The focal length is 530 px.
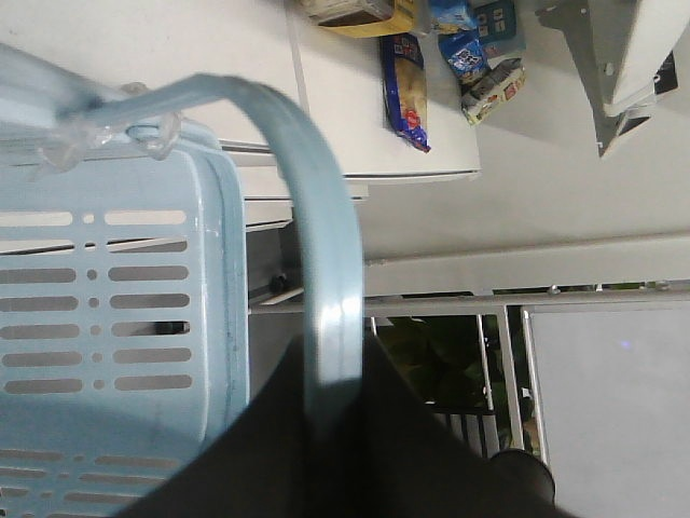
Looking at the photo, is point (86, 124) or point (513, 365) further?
point (513, 365)

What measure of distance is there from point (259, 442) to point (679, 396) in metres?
1.208

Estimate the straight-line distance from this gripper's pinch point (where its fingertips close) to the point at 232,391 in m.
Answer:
0.223

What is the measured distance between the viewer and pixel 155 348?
0.314m

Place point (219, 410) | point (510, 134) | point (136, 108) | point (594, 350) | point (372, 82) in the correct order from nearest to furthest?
point (136, 108), point (219, 410), point (372, 82), point (594, 350), point (510, 134)

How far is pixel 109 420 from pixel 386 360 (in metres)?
0.253

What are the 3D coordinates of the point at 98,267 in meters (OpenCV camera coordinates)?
(-0.133, 0.019, 0.306)

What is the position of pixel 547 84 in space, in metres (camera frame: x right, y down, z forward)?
(0.517, -0.358, 1.285)

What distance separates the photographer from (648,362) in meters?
1.051

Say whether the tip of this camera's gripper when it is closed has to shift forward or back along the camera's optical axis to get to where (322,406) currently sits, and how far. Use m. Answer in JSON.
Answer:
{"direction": "back", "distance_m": 0.032}

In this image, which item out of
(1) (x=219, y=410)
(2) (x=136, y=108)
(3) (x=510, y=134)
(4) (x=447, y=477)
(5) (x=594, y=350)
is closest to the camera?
(4) (x=447, y=477)

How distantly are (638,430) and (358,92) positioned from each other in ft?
2.989

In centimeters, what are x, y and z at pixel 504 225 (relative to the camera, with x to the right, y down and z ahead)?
(44.7, -2.3, 138.1)

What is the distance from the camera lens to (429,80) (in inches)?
37.70

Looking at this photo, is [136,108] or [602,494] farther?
[602,494]

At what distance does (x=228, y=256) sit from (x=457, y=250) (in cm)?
119.2

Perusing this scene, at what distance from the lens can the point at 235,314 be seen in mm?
325

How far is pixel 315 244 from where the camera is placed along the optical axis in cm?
9.2

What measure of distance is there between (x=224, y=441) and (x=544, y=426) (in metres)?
1.243

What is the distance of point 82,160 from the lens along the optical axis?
0.295 m

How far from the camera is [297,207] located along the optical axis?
0.308 ft

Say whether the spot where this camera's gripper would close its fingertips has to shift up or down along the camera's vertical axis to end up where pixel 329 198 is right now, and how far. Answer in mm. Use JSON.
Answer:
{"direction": "up", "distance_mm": 37}

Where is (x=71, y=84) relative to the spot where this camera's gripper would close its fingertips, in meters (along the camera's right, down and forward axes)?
(-0.072, -0.071, 0.028)

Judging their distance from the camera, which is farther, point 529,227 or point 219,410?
point 529,227

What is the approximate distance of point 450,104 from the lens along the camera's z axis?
3.483 ft

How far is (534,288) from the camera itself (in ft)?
4.476

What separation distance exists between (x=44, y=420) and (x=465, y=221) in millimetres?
1244
